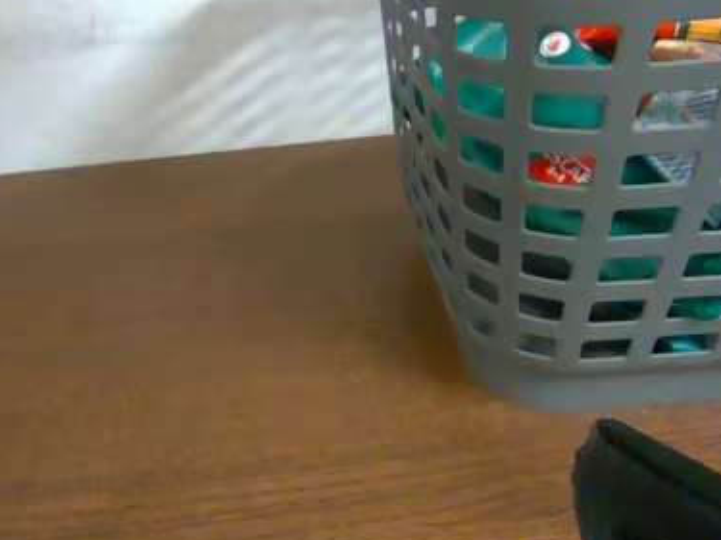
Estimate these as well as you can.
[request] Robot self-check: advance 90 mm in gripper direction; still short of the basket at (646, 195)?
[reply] Yes.
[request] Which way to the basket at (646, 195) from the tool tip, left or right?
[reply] For the basket at (646, 195), it's right.
